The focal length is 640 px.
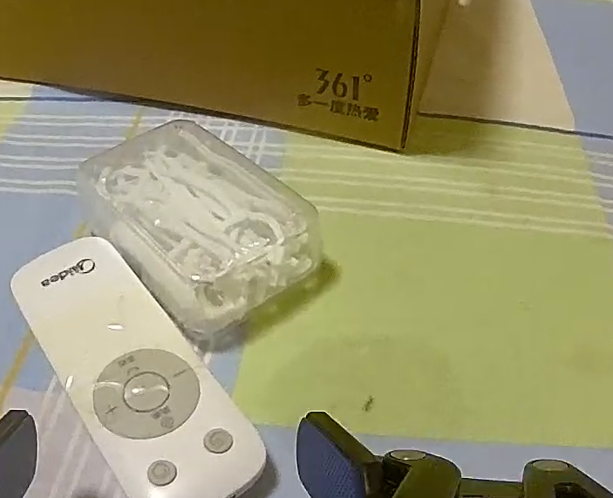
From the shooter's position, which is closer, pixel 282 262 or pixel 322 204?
pixel 282 262

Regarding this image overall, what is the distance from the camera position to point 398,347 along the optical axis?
8.62 inches

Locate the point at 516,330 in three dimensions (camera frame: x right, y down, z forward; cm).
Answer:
(7.6, 2.8, 22.5)

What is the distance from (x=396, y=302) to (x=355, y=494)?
137 millimetres

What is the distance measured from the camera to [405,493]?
8.6 cm

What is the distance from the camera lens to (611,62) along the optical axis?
1.198ft

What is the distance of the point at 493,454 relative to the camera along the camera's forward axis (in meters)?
0.191

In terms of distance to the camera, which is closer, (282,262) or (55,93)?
(282,262)

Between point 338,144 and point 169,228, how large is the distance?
0.104m

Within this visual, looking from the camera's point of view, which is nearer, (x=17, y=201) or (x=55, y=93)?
(x=17, y=201)

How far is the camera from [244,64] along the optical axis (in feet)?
0.929

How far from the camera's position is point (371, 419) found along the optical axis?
0.654ft

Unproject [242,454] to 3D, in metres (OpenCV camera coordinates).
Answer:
(-0.016, 0.056, 0.172)

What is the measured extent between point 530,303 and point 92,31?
232 mm

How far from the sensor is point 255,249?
8.56 inches

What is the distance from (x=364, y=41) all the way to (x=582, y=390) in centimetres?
15.7

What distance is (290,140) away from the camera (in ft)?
0.978

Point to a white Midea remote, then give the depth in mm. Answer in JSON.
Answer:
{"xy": [137, 393], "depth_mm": 184}
